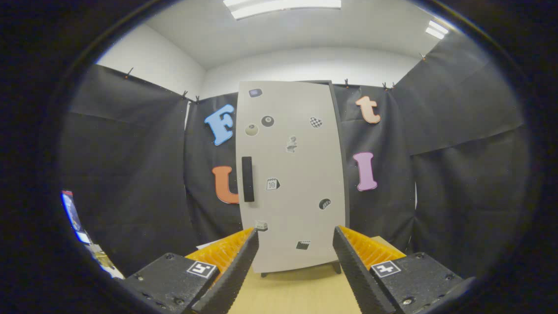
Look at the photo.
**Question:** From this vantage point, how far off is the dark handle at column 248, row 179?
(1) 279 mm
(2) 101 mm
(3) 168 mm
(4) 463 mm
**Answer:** 4

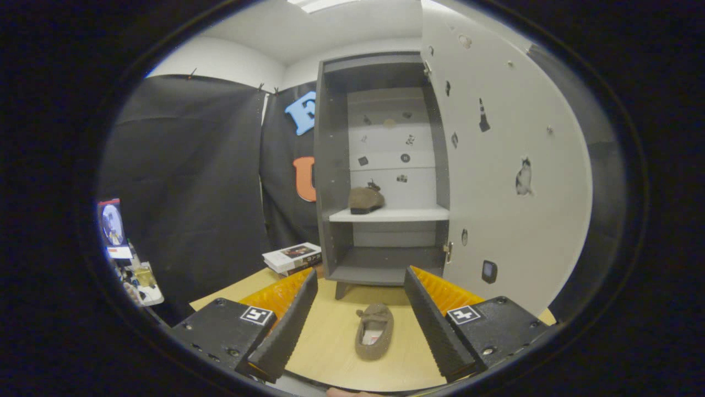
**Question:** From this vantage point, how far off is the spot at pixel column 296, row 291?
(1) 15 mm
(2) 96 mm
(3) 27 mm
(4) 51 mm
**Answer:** 2

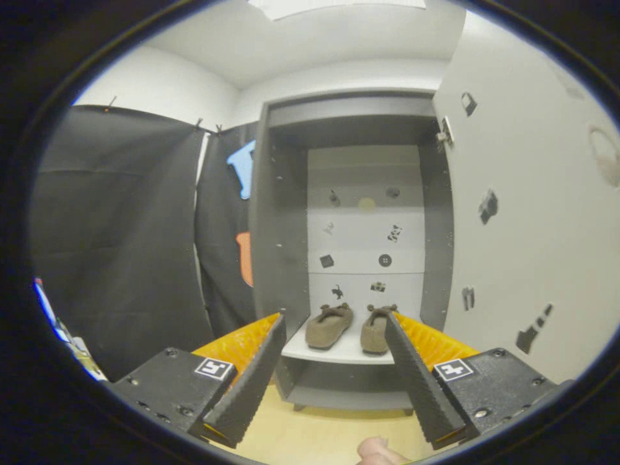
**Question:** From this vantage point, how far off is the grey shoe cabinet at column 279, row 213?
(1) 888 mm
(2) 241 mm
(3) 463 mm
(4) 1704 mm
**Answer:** 3

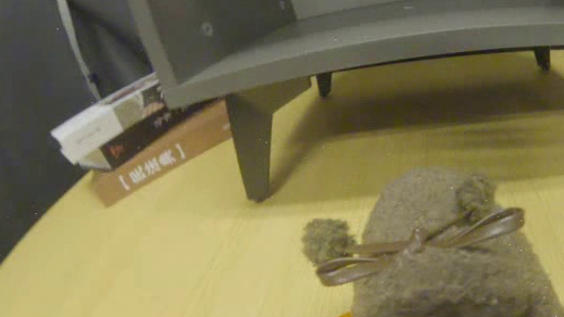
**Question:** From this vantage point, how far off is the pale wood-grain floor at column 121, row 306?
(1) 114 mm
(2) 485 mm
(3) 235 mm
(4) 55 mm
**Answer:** 3

